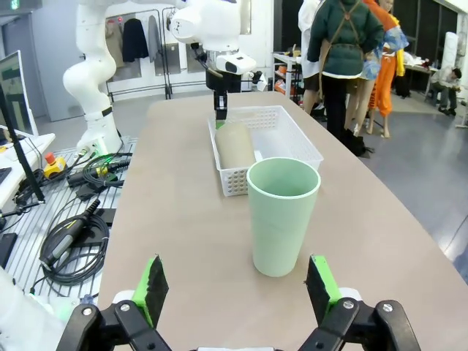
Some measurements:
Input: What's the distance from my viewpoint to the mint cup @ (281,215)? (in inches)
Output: The mint cup @ (281,215) sits about 11.4 inches away.
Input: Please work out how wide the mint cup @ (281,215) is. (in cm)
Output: 7.2 centimetres
